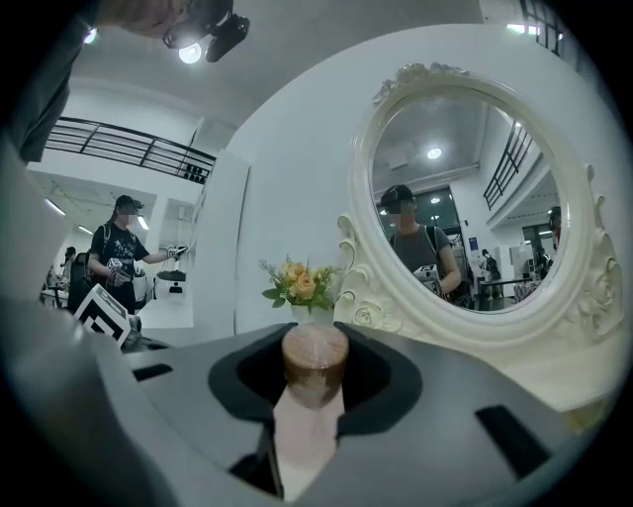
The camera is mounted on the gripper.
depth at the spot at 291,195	22.9 inches
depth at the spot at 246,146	49.4 inches
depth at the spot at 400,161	12.0 inches
